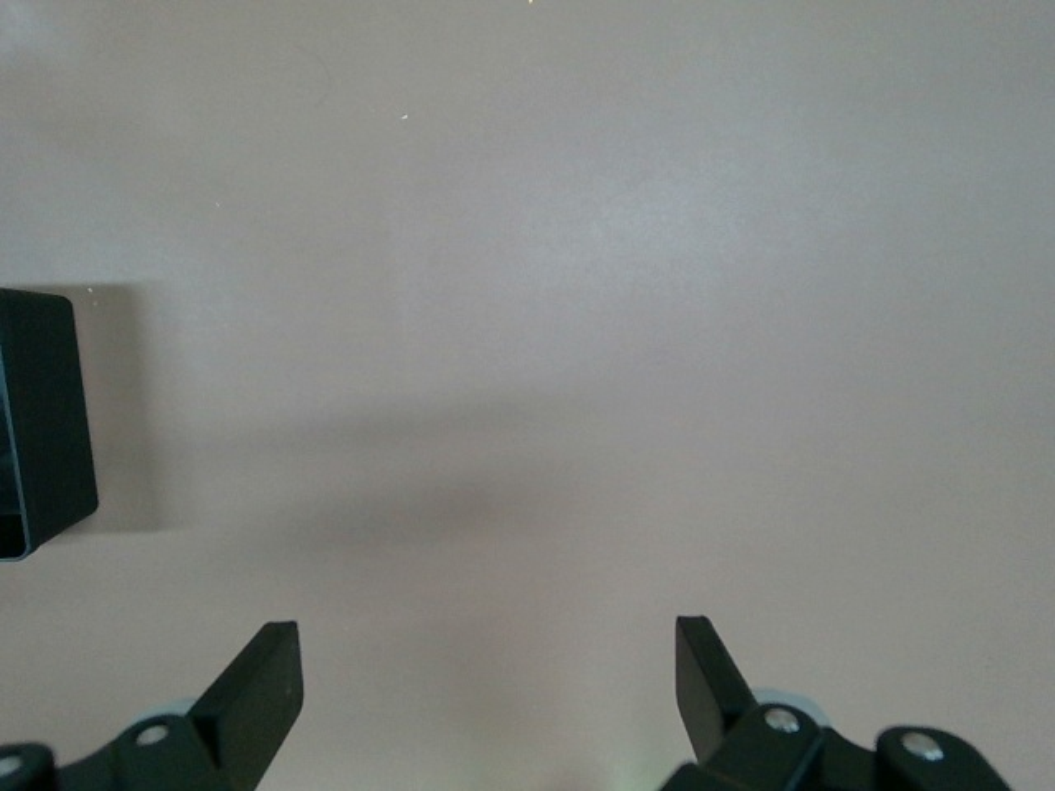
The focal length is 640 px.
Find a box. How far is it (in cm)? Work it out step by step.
Position in the image: (42, 422)
Endpoints: (49, 294), (49, 541)
Span in pixels = 541 - 294 = 247 px
Physical span ≈ 22.5 cm
Distance = focal length · physical span / span in pixels = 640 · 22.5 / 247 = 58.3 cm
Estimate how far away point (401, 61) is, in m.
0.580
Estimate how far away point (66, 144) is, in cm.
59.8
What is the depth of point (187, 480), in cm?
64.6
